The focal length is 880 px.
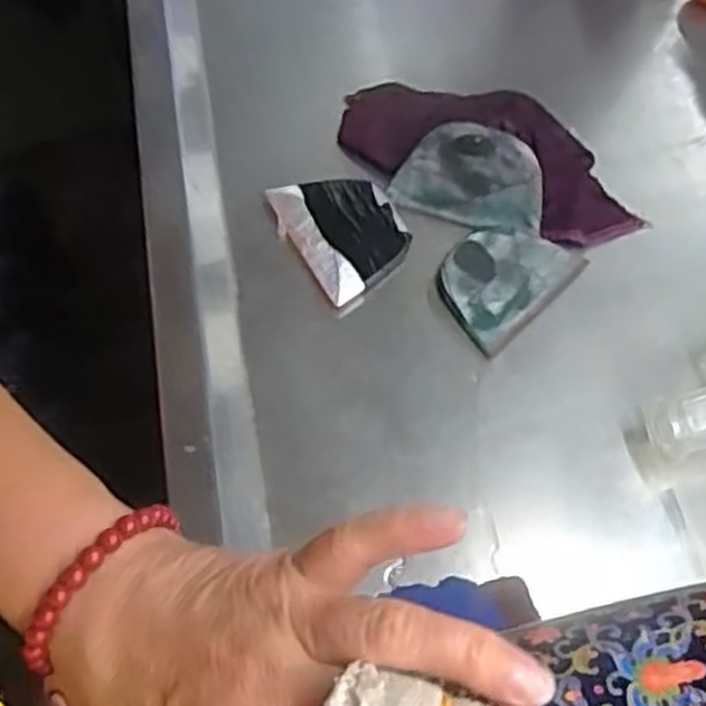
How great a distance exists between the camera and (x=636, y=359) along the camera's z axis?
465 mm

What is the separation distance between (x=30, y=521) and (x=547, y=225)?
327 mm

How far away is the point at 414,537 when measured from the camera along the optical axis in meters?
0.251

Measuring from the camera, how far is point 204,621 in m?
0.259

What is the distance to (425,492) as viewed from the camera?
418 mm

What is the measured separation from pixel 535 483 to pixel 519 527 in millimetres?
24

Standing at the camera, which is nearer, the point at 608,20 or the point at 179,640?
the point at 179,640

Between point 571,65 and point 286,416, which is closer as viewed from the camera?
point 286,416

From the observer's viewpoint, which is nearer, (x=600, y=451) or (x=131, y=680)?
(x=131, y=680)

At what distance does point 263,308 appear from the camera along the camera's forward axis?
0.478 metres

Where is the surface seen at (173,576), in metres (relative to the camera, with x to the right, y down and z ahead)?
(-0.057, 0.071, 0.279)

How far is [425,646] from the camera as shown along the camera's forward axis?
0.237 meters

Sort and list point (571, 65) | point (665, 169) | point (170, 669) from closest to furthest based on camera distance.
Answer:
point (170, 669), point (665, 169), point (571, 65)

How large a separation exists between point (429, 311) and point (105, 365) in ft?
2.705

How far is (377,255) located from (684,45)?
0.932 feet

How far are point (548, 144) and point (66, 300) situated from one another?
0.791 meters

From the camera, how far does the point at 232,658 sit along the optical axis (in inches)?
9.72

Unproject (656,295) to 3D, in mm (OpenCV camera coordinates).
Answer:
(167, -31, 487)

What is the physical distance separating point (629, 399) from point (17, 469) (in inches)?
11.67

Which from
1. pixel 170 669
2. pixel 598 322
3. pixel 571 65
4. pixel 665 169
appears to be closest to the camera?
pixel 170 669

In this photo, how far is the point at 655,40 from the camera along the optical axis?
2.023ft

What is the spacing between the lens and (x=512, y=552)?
40.3 cm

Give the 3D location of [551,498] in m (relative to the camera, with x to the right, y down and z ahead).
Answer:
(0.095, 0.069, 0.418)
